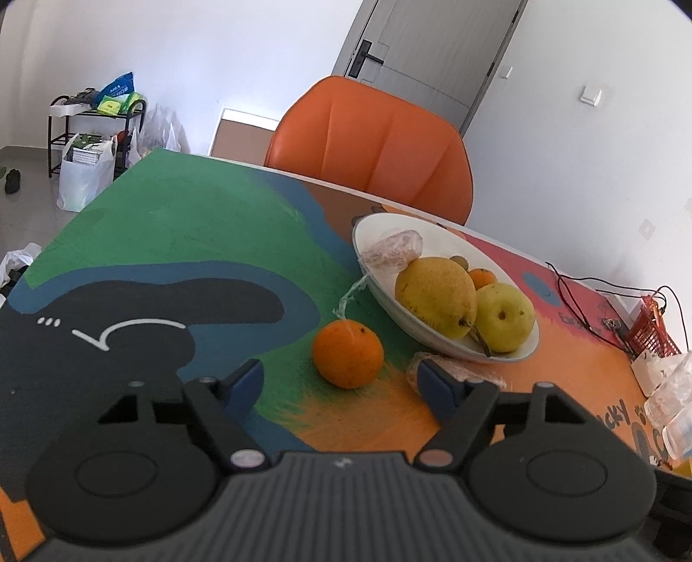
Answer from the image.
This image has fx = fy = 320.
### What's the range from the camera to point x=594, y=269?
84.2 cm

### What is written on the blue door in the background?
The door is grey, with no visible writing.

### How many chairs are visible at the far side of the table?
One chair

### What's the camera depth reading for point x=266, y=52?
132.2 cm

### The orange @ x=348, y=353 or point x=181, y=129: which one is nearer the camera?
the orange @ x=348, y=353

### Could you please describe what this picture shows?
The picture shows a robot gripper facing a colourfully painted table that holds a round orange fruit and a white bowl of fruit, with a chair, a door and a small rack in the background.

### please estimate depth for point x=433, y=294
21.1 cm

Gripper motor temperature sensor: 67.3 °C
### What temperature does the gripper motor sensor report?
67.3 °C

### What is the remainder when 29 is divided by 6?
The remainder is 5.

